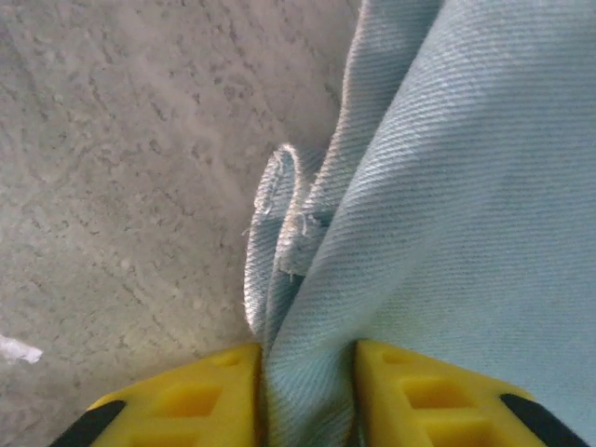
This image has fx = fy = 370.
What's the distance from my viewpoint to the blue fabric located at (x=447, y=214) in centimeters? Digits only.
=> 8.1
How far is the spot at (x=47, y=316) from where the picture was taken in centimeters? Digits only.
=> 7.7
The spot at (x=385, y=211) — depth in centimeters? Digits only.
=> 7.5
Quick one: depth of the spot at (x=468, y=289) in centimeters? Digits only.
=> 9.6
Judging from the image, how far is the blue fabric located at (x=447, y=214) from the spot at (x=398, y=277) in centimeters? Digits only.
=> 1.8
